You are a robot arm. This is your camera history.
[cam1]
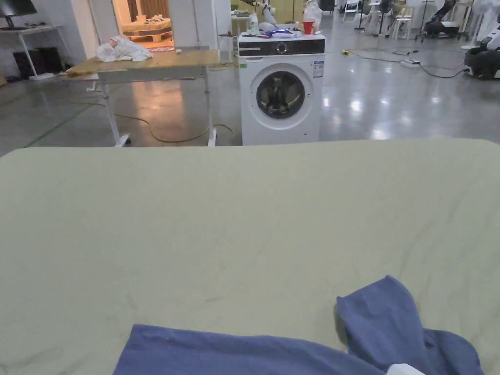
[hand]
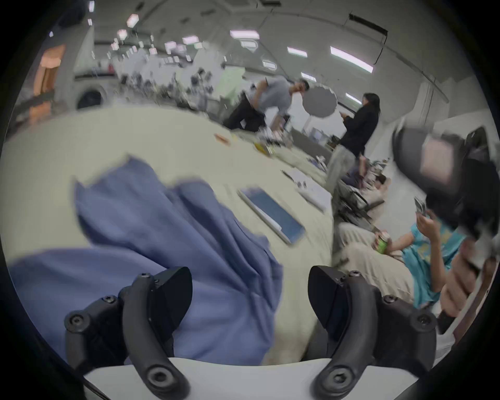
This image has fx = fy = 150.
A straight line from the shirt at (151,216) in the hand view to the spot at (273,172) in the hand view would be 44.4 cm long.
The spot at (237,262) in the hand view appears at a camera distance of 16.5 cm.
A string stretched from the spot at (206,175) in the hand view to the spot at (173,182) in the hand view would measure 8.8 cm.
